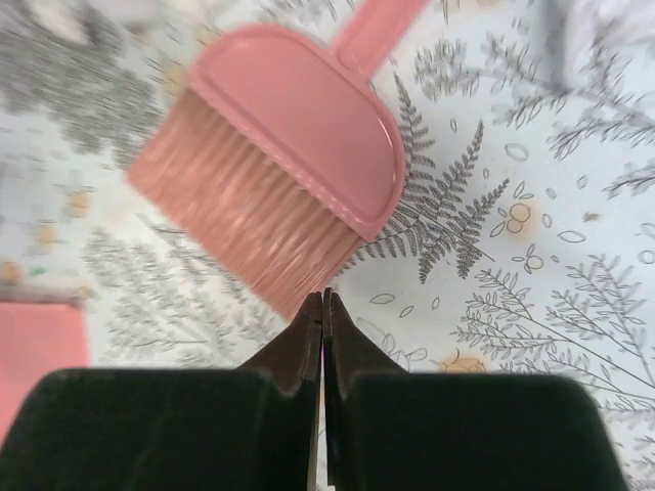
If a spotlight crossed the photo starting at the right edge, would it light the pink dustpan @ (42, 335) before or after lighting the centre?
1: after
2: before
1
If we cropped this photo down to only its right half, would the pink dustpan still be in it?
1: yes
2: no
2
